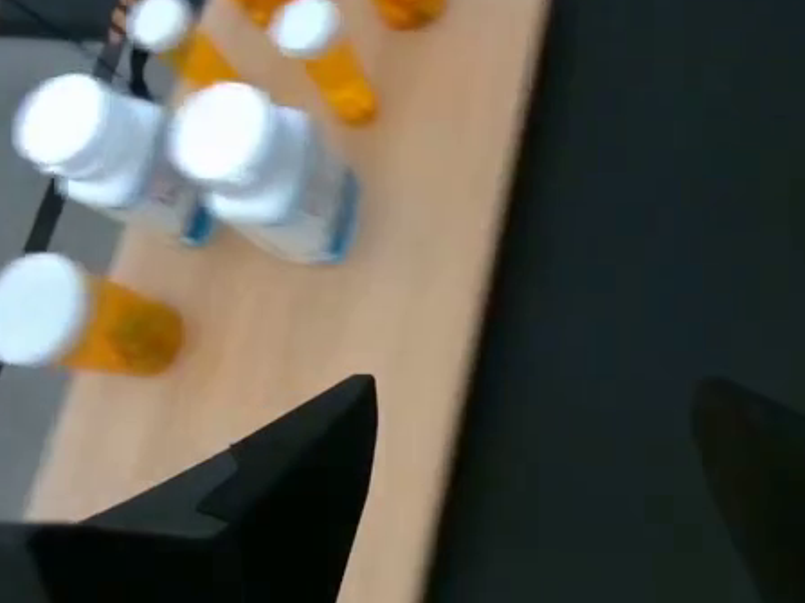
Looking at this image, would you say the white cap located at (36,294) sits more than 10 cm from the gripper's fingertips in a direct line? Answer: Yes.
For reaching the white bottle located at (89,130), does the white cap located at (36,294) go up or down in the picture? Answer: up
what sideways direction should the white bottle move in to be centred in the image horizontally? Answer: right
